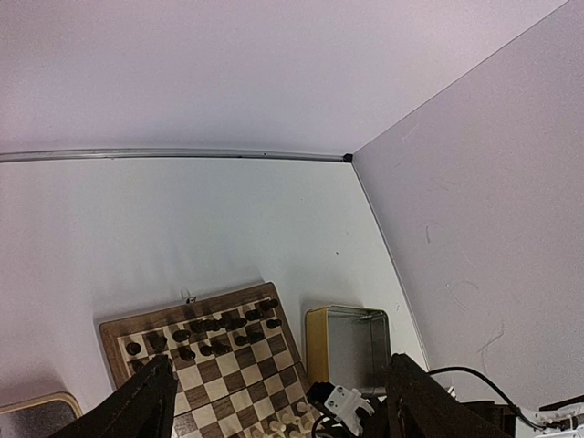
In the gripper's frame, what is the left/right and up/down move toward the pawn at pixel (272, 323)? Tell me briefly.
Shift 0.018m to the left and 0.269m down.
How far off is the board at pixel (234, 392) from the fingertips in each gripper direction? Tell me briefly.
Head 0.071m to the left, 0.312m down and 0.184m forward.
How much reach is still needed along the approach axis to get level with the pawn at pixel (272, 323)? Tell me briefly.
Looks like 0.290m.
